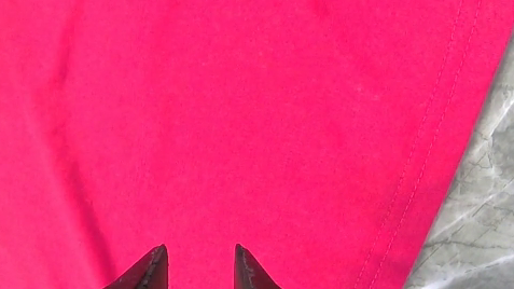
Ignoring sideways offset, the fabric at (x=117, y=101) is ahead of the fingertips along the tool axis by 118 millimeters.
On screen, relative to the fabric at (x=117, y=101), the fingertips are lower.
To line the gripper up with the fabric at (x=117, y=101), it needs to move 51 millimeters to the left.
